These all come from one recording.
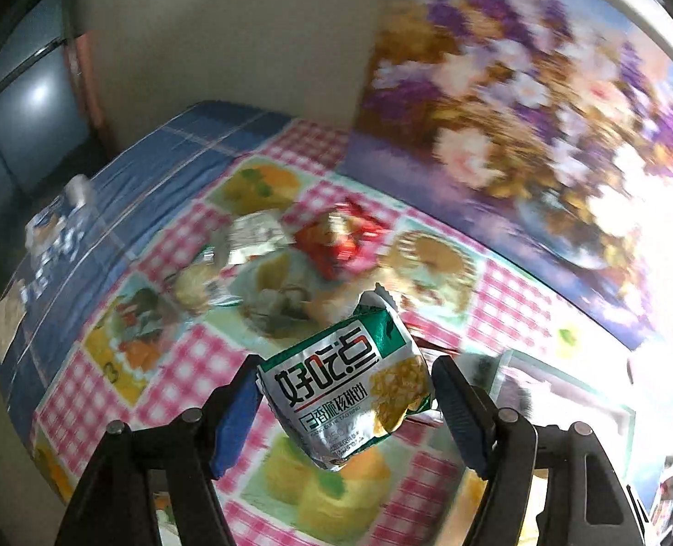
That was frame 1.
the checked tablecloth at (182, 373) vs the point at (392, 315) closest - The point at (392, 315)
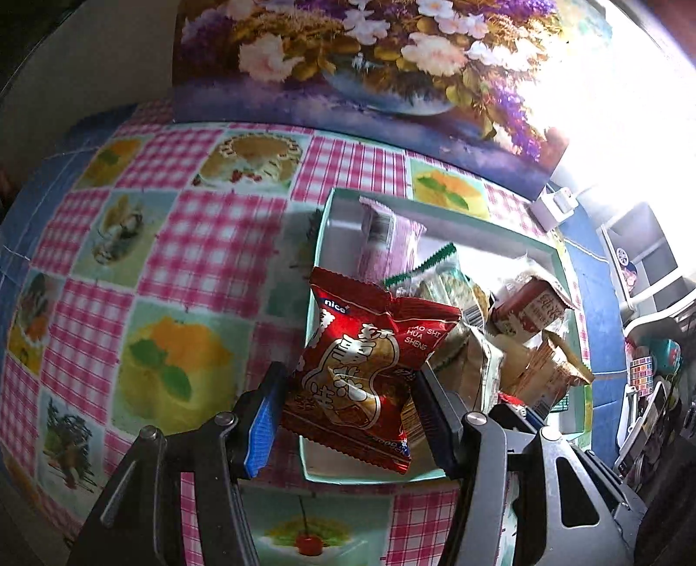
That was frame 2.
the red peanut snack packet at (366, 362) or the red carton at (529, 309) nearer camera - The red peanut snack packet
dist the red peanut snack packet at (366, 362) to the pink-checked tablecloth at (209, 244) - 194 mm
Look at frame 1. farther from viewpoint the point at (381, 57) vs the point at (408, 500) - The point at (381, 57)
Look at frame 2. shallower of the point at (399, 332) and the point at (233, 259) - The point at (399, 332)
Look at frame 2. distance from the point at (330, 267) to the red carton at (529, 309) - 179 mm
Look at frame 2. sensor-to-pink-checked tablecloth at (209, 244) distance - 215 mm
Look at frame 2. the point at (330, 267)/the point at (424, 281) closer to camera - The point at (424, 281)
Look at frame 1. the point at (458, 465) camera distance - 198 mm
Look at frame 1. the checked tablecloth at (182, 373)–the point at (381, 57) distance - 409 mm
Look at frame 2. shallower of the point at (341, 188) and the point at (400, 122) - The point at (341, 188)
